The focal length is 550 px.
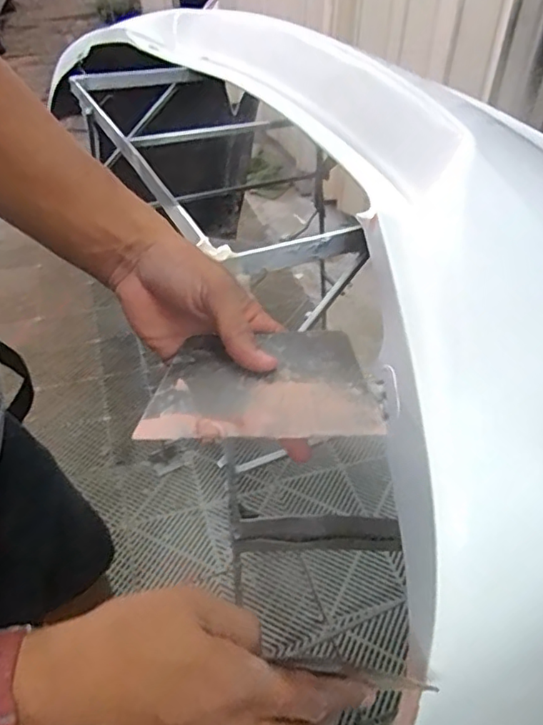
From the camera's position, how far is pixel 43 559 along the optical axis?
64.4 centimetres

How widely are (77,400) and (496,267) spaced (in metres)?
1.399

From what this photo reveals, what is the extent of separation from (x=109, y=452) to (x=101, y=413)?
0.165 m

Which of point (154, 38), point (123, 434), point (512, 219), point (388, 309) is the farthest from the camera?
point (123, 434)

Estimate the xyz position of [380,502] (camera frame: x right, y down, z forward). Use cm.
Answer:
(28.4, 36.6, 144.6)

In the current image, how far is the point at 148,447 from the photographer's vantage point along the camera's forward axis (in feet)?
5.086

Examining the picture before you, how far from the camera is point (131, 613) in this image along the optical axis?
286 mm

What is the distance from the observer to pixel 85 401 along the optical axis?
1.727m

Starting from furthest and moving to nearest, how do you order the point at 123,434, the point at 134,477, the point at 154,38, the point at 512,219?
the point at 123,434 > the point at 134,477 > the point at 154,38 > the point at 512,219

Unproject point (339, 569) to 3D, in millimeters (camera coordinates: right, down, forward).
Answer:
(146, 442, 1185)

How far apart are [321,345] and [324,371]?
26 mm

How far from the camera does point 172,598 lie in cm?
29.8

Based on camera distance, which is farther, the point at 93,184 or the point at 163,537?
the point at 163,537

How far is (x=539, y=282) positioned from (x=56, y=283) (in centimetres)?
185.9

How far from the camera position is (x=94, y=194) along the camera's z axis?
1.268ft

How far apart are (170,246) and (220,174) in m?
1.361

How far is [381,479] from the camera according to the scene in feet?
4.808

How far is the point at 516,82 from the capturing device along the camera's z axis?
1548 millimetres

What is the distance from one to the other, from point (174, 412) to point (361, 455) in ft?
3.968

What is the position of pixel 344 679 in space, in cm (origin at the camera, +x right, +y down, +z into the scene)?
(4.0, 17.5, 30.6)

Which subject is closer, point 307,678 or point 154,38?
point 307,678

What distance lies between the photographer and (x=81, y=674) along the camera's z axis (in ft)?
0.867
